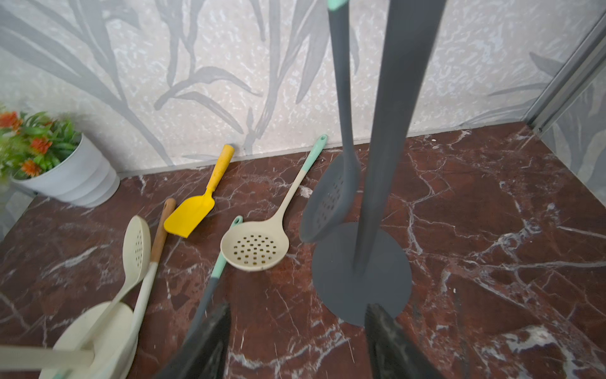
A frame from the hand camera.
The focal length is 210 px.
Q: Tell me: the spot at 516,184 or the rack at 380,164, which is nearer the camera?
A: the rack at 380,164
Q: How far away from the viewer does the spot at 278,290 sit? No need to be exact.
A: 32 centimetres
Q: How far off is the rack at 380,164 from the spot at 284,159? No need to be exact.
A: 34 centimetres
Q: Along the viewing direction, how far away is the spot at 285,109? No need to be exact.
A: 43 centimetres
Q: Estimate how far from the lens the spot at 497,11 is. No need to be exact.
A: 32 centimetres
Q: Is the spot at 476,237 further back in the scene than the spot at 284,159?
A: no
